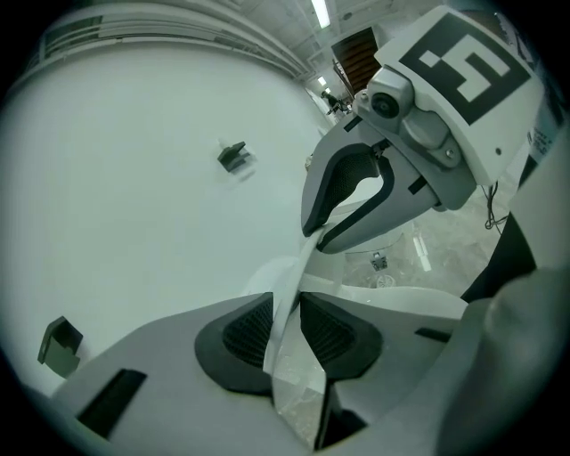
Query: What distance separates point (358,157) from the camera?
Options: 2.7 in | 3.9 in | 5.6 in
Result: 3.9 in
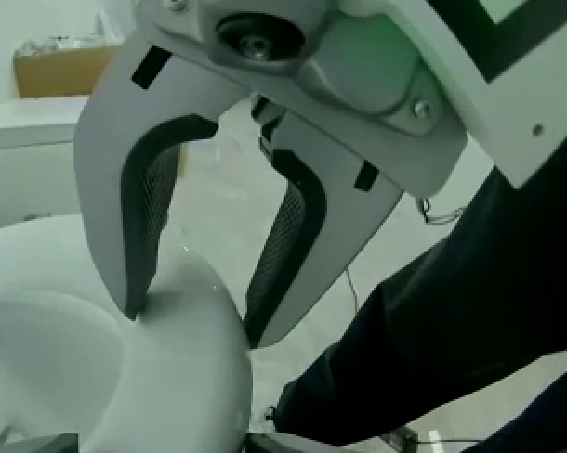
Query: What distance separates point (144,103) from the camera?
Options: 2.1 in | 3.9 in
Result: 3.9 in
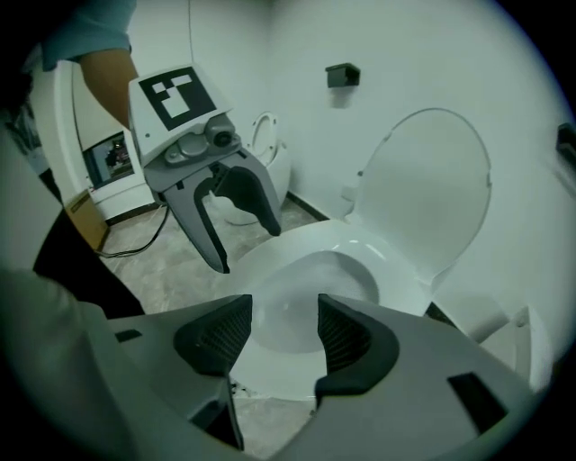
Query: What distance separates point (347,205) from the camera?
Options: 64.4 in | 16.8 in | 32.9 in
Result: 32.9 in
